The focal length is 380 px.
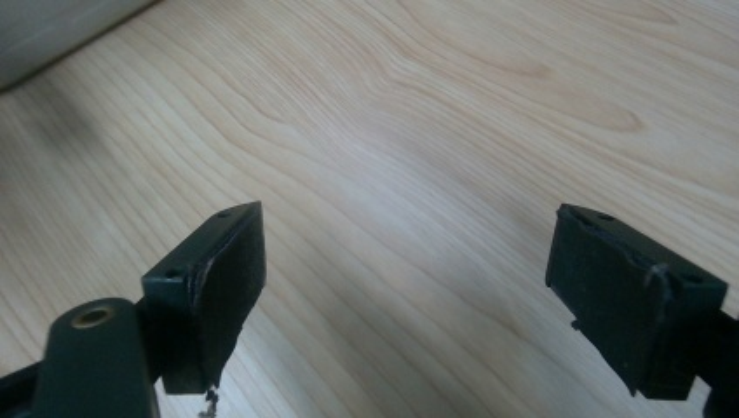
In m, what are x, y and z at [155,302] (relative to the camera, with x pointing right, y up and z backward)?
(-0.036, -0.016, -0.063)

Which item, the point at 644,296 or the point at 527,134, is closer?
the point at 644,296

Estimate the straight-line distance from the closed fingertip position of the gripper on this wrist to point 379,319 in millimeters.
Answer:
31

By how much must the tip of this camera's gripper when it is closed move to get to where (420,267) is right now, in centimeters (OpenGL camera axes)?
(0.9, -1.3, -1.6)

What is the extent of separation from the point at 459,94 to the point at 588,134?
0.05 metres

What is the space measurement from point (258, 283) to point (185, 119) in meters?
0.11

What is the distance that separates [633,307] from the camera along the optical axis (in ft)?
0.23

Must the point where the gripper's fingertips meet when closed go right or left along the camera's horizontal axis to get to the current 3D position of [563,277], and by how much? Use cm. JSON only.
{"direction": "right", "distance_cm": 3.7}

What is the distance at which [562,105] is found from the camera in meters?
0.15

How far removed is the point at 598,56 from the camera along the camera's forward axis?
0.535ft

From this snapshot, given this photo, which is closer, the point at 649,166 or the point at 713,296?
the point at 713,296

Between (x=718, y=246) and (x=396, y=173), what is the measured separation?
0.11 metres

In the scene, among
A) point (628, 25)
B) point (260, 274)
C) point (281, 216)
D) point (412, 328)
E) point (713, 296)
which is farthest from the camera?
point (628, 25)

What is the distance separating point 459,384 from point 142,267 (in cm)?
11.6

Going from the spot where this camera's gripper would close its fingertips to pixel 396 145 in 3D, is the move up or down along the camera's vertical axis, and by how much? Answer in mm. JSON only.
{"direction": "up", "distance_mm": 32}

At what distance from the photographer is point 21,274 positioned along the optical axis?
140mm

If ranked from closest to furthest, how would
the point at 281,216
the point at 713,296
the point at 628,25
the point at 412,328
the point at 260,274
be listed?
the point at 713,296 < the point at 260,274 < the point at 412,328 < the point at 281,216 < the point at 628,25

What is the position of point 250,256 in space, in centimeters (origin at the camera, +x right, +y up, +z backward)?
(-2.7, -1.1, -8.7)

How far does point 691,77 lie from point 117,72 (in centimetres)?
25.8

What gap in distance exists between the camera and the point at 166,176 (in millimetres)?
154

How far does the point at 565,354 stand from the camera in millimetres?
112

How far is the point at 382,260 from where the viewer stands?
130mm

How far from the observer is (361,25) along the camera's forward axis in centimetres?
18.5

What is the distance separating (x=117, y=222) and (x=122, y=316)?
0.340ft

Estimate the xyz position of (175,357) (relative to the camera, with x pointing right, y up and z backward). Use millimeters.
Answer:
(-34, -26, -65)

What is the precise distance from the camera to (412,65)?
0.558 ft

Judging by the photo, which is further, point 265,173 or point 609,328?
point 265,173
